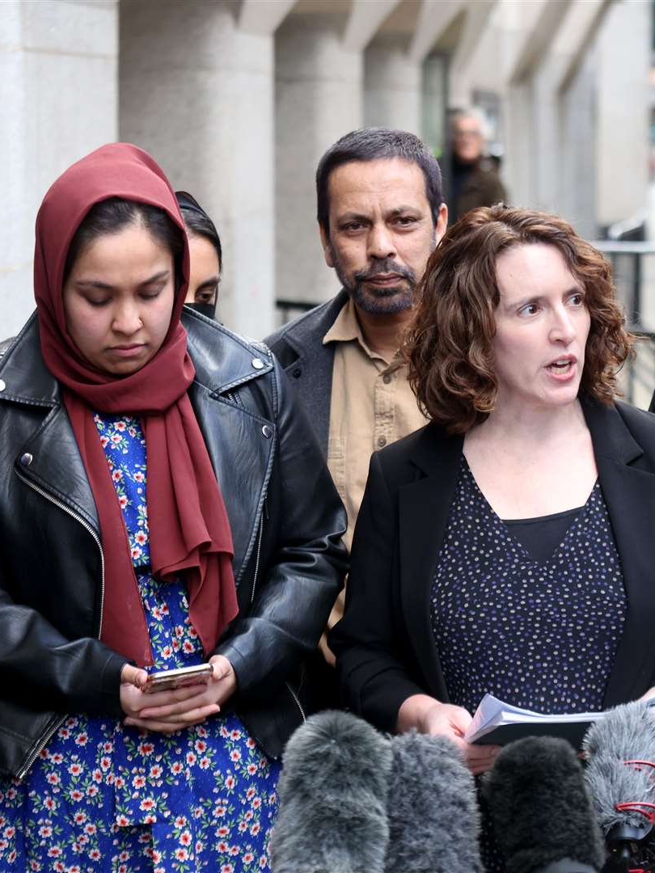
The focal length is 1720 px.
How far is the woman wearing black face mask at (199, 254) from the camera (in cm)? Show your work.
Endpoints: (193, 196), (205, 315)
True span ≈ 34.1 cm
Span in the image = √((205 − 193)² + (315 − 196)²) = 120 px
Depth = focal length × true span ÷ span in the image = 1720 × 34.1 ÷ 120 = 488.8 cm
